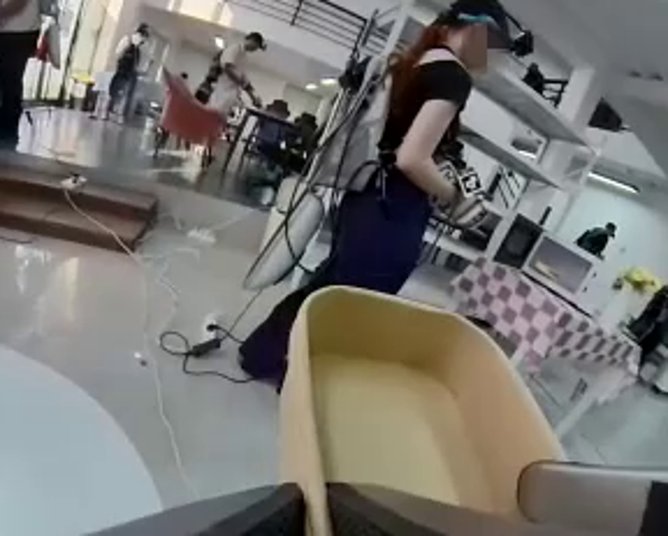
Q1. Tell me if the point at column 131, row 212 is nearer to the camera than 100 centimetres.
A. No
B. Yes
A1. A.

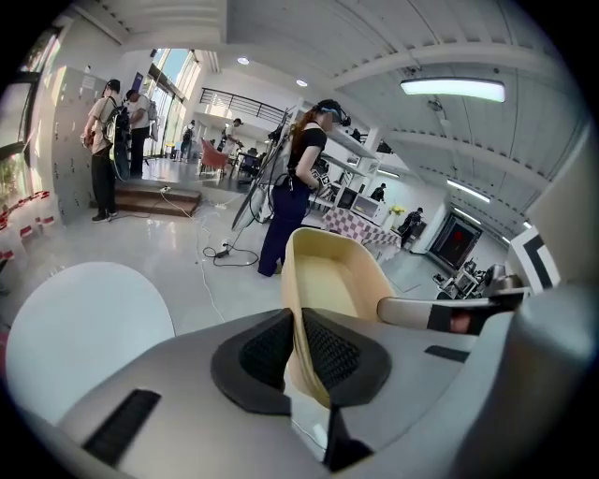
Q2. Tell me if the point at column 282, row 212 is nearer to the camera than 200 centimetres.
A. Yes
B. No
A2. A.

